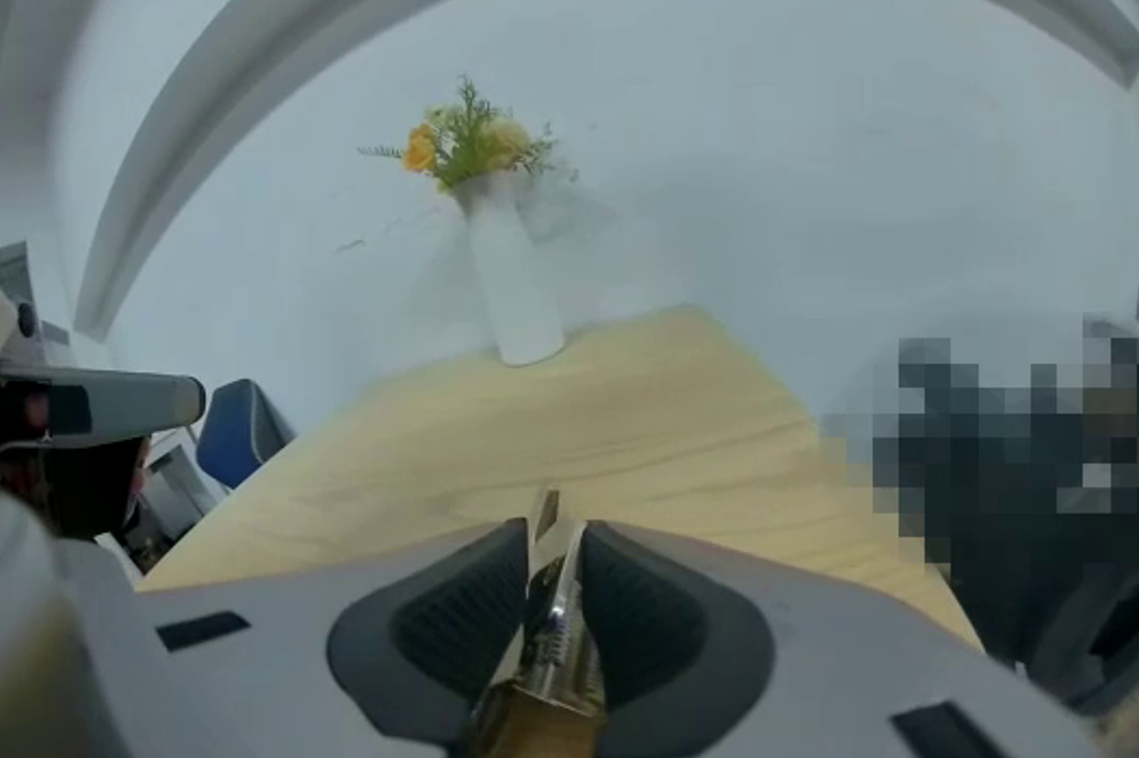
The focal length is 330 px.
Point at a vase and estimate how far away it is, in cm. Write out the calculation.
Location: (527, 321)
Endpoints: (477, 279), (538, 259)
Span in pixels = √((538 − 477)² + (279 − 259)²) = 64 px
Actual span ≈ 8.5 cm
Distance = focal length × actual span / span in pixels = 330 × 8.5 / 64 = 43.8 cm
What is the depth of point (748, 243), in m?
0.46
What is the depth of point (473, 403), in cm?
38.5
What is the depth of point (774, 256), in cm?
45.8
